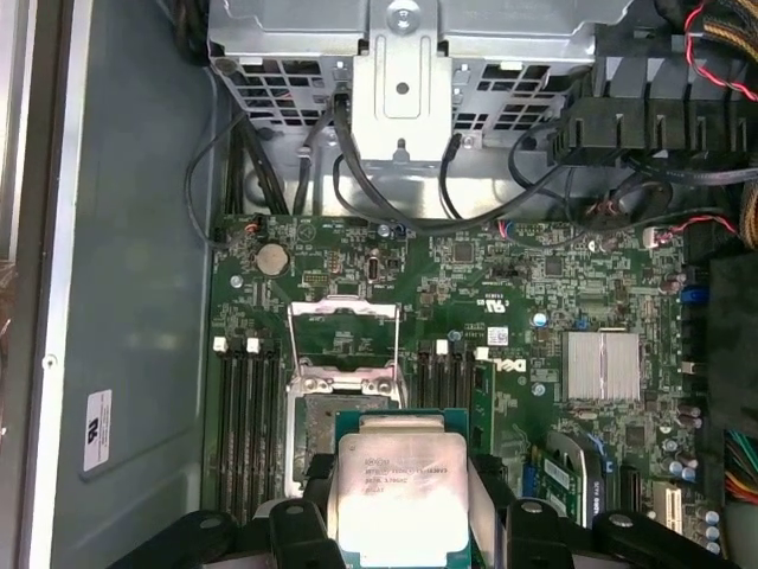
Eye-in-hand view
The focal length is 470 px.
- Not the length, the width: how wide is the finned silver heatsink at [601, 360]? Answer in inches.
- I'd say 1.9 inches.
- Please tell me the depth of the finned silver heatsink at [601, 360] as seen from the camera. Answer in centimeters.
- Roughly 28.7 centimeters from the viewpoint.
